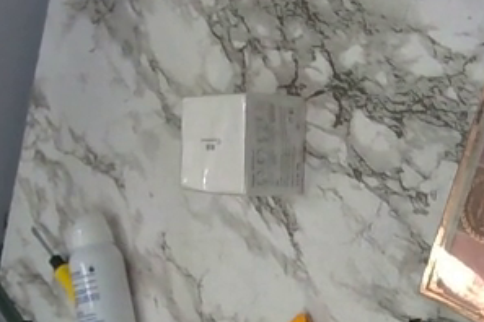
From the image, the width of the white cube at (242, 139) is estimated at 2.8 in.
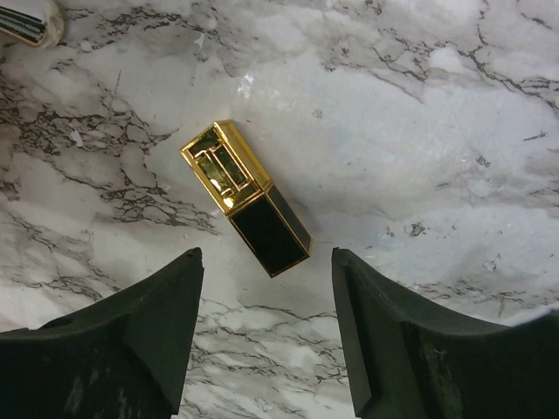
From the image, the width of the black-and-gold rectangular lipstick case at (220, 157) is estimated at 1.1 in.
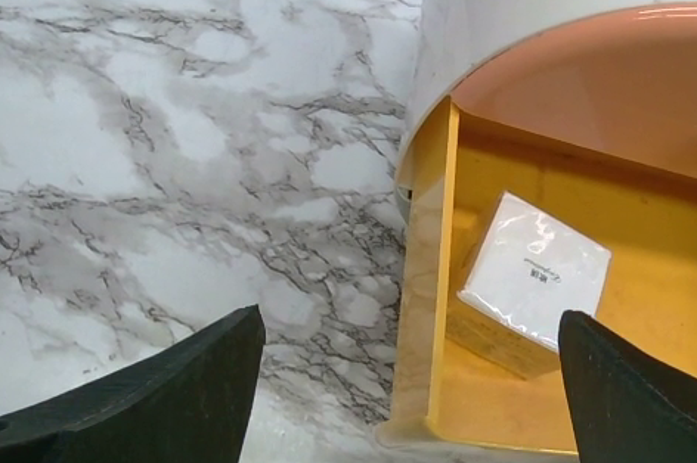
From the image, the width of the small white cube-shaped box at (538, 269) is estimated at 2.2 in.
